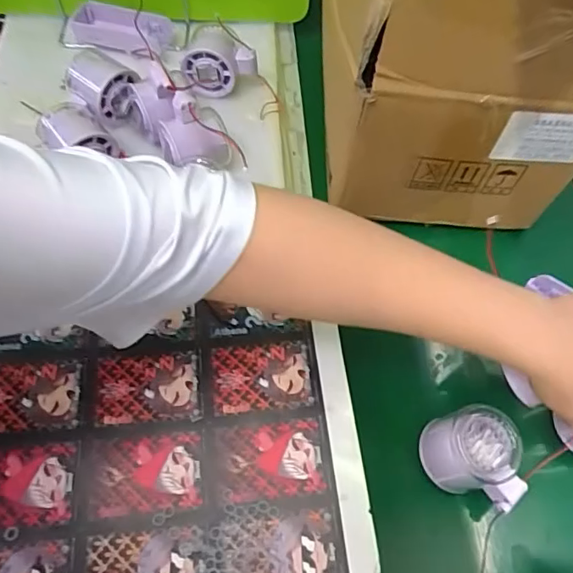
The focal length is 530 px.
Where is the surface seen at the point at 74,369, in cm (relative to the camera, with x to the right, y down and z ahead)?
(-17.1, 6.7, 42.6)

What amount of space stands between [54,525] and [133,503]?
5.4 cm

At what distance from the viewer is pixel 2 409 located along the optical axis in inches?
15.82

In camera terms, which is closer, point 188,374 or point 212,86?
point 188,374

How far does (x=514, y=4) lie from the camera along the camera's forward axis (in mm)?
354

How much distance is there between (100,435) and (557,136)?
438mm

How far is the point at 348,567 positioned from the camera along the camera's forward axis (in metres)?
0.361

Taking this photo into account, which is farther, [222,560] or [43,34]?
[43,34]

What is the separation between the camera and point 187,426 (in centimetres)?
41.4

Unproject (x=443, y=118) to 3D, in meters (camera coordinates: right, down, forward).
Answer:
(0.125, -0.134, 0.423)

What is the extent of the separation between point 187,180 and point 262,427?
20.9cm

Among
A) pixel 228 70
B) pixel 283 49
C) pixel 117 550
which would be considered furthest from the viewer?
pixel 283 49

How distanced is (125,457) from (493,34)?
0.406 metres

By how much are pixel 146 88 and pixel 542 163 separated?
1.218 ft

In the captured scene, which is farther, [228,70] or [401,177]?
[228,70]

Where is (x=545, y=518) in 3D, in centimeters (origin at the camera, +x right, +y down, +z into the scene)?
(23.6, 21.1, 48.2)

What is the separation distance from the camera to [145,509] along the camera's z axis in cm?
38.1

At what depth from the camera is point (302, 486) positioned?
39.3 cm

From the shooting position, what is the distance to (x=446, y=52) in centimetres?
38.6

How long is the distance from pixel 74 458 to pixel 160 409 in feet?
0.230

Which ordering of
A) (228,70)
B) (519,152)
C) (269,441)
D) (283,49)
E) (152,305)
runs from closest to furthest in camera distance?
1. (152,305)
2. (269,441)
3. (519,152)
4. (228,70)
5. (283,49)

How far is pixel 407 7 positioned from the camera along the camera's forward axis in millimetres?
365

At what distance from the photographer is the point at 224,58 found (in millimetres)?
551
